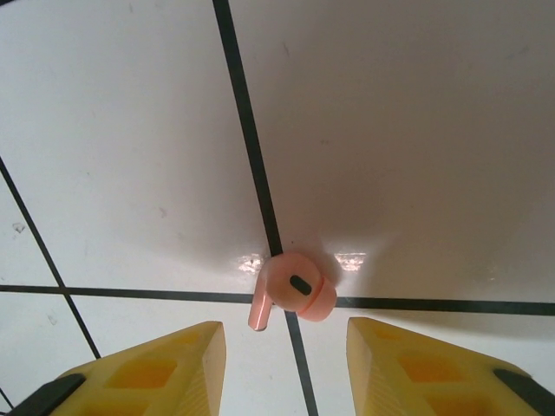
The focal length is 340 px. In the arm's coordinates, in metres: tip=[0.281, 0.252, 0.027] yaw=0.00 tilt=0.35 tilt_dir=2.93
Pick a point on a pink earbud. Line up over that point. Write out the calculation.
Pink earbud: at (291, 283)
Where the gripper would land: (291, 324)
Error right in the picture ≈ 0.001 m
Error up in the picture ≈ 0.016 m
Picture right, in the arm's axes = (cos(yaw), sin(yaw)) = (cos(0.00), sin(0.00)) = (1.000, 0.000)
Picture up, in the arm's axes = (-sin(yaw), cos(yaw)) = (0.000, 1.000)
Move = error right × picture right + error up × picture up = 0.001 × (1.000, 0.000) + 0.016 × (0.000, 1.000) = (0.001, 0.016) m
Target = tip + move = (0.281, 0.252) + (0.001, 0.016) = (0.282, 0.268) m
Length of the move = √(0.001² + 0.016²) = 0.016 m
Lined up before moving (within 0.02 m)? 0.016 < 0.02, so yes
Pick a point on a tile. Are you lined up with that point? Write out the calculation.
Tile: at (124, 153)
Where the gripper would land: (291, 324)
Error right in the picture ≈ -0.055 m
Error up in the picture ≈ 0.045 m
Picture right, in the arm's axes = (cos(yaw), sin(yaw)) = (cos(0.00), sin(0.00)) = (1.000, 0.000)
Picture up, in the arm's axes = (-sin(yaw), cos(yaw)) = (0.000, 1.000)
Move = error right × picture right + error up × picture up = -0.055 × (1.000, 0.000) + 0.045 × (0.000, 1.000) = (-0.055, 0.045) m
Target = tip + move = (0.281, 0.252) + (-0.055, 0.045) = (0.226, 0.297) m
Length of the move = √((-0.055)² + 0.045²) = 0.071 m
Lined up (within 0.02 m)? 0.071 ≥ 0.02, so no
